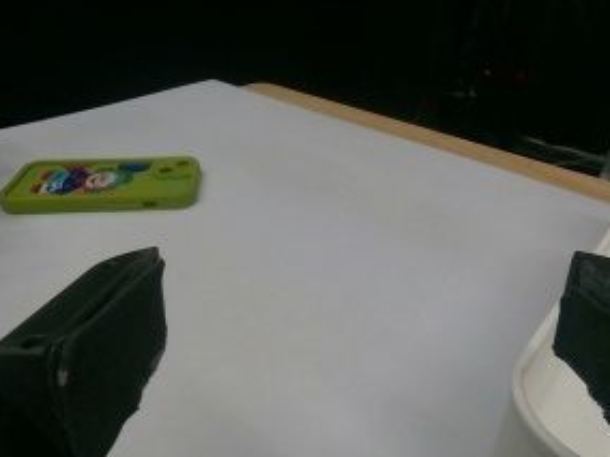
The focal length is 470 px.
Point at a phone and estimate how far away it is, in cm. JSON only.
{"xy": [134, 183], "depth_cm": 38.4}
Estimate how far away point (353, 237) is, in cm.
34.5
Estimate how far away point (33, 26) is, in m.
0.980
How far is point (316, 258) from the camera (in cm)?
32.2
